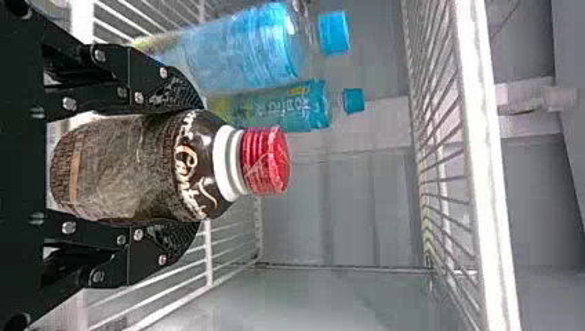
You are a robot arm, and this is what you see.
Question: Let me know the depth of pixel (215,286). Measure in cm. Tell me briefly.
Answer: From the viewpoint of this photo, pixel (215,286) is 41.4 cm away.

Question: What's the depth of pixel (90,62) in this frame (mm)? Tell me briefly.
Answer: The depth of pixel (90,62) is 109 mm.

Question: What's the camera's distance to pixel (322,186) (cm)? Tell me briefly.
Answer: Along the camera's viewing axis, pixel (322,186) is 54.2 cm out.

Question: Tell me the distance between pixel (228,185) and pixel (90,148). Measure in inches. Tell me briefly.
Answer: Measured in 3D, the distance from pixel (228,185) to pixel (90,148) is 2.9 in.

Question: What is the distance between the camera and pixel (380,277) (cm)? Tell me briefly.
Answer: The z-distance from the camera to pixel (380,277) is 42.7 cm.

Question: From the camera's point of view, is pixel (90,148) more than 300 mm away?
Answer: nope

